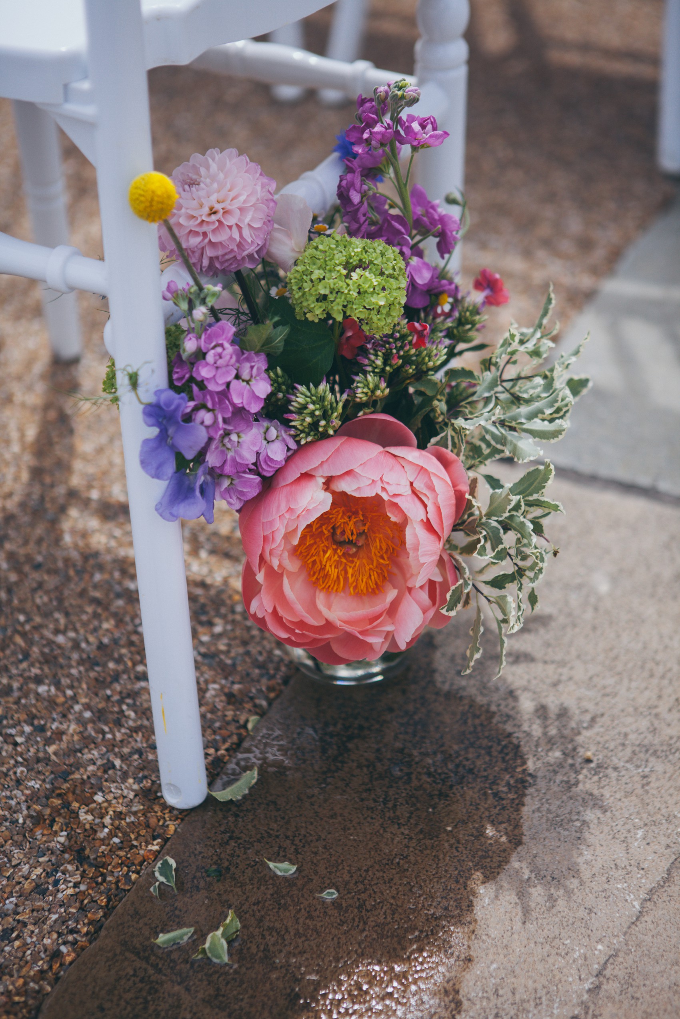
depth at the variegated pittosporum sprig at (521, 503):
865 millimeters.
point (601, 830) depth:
890 millimeters.
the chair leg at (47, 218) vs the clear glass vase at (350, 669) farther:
The chair leg.
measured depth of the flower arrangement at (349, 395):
856 millimeters.
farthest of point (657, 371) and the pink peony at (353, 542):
Point (657, 371).
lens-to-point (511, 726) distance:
962 millimeters.
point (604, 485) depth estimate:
1193 millimeters.
